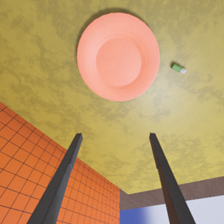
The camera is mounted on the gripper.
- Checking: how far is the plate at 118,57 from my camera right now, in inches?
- About 13.3 in.
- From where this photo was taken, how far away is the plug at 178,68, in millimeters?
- About 331 mm.
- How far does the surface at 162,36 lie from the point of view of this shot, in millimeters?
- About 303 mm.
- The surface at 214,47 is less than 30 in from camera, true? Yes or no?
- Yes.
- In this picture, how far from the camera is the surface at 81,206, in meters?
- About 0.645 m.
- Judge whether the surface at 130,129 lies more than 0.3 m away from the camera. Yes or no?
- Yes.
